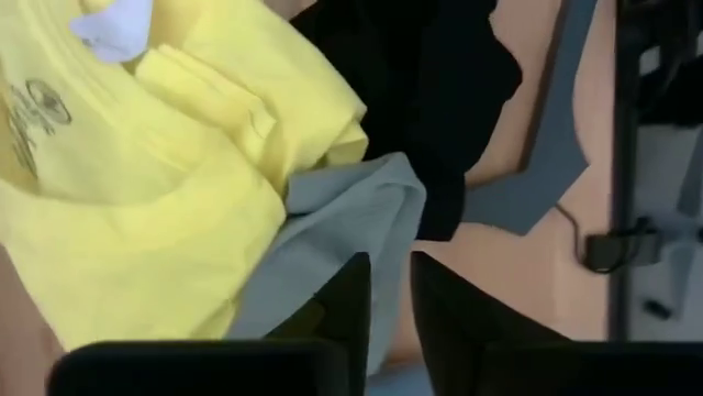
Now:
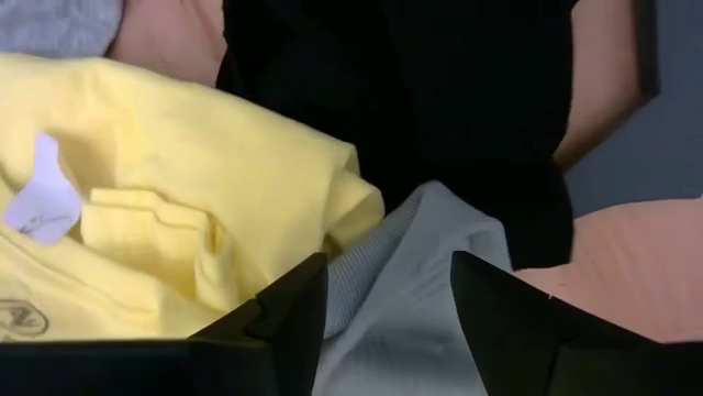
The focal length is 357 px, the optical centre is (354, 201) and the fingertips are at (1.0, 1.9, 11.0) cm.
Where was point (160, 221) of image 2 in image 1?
[214, 89]
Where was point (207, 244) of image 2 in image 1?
[252, 119]
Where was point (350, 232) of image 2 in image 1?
[339, 159]
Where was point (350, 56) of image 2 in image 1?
[389, 58]
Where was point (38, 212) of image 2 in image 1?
[104, 36]
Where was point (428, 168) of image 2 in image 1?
[402, 145]
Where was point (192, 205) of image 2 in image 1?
[250, 89]
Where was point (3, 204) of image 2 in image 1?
[71, 15]
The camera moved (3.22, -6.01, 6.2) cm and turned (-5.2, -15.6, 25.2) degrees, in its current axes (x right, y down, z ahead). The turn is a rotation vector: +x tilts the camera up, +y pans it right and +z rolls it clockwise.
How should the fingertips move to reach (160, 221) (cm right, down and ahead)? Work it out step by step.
Match in image 1: (214, 89)
Lens distortion: small
With the camera's turn undone = (214, 89) rotated by (5.2, 15.6, -25.2) degrees = (275, 111)
Parallax in x = 275 - 160 = 115 px
Pixels from centre = 275 - 354 = -79 px
Depth = (focal length × move right - pixels from centre × move ahead) / parallax = (357 × 3.22 - (-79) × 6.2) / 115 = (1149.54 - (-489.8)) / 115 = 1639.34 / 115 = 14.3 cm
Right of the camera = (x - centre x) × depth / focal length = (160 - 354) × 14.3 / 357 = -7.8 cm
Down from the camera = (y - centre y) × depth / focal length = (221 - 201) × 14.3 / 357 = 0.8 cm
From the fingertips = (right, down, depth) - fingertips = (-7.8, 0.8, 14.3) - (1.0, 1.9, 11.0) = (-8.8, -1.1, 3.3) cm
Would the fingertips close on that exact spot? no
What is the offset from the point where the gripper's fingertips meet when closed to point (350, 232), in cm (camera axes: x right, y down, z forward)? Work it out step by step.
Match in image 1: (339, 159)
Lens distortion: small
With the camera's turn undone = (339, 159) rotated by (5.2, 15.6, -25.2) degrees = (410, 115)
Parallax in y = 115 - 232 = -117 px
Pixels from centre = 115 - 201 = -86 px
Depth = (focal length × move down - pixels from centre × move ahead) / parallax = (357 × (-6.01) - (-86) × 6.2) / (-117) = (-2145.57 - (-533.2)) / (-117) = -1612.37 / (-117) = 13.8 cm
Right of the camera = (x - centre x) × depth / focal length = (350 - 354) × 13.8 / 357 = -0.2 cm
Down from the camera = (y - centre y) × depth / focal length = (232 - 201) × 13.8 / 357 = 1.2 cm
From the fingertips = (right, down, depth) - fingertips = (-0.2, 1.2, 13.8) - (1.0, 1.9, 11.0) = (-1.2, -0.7, 2.8) cm
Would the fingertips close on that exact spot? no
